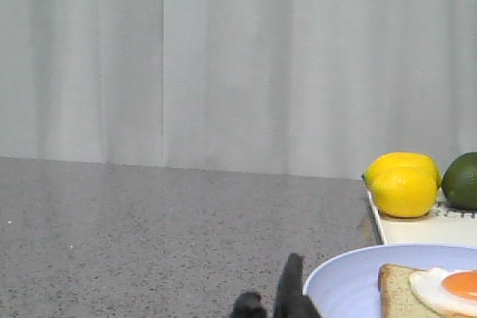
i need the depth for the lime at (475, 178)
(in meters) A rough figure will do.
0.62 m

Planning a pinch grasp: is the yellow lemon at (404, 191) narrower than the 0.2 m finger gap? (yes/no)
yes

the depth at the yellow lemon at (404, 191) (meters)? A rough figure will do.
0.58 m

